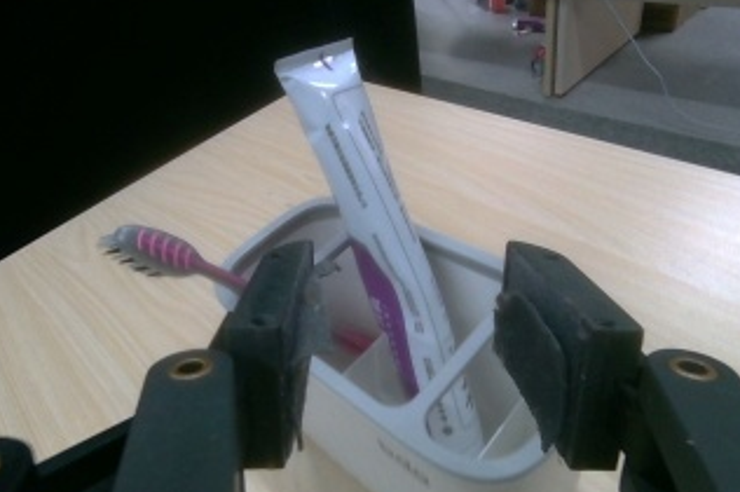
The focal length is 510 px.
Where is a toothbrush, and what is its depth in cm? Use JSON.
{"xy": [160, 254], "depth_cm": 16.0}
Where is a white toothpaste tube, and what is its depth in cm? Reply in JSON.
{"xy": [319, 71], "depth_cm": 18.4}
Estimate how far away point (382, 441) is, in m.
0.16
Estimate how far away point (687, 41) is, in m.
1.86
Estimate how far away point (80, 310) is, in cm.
39.7
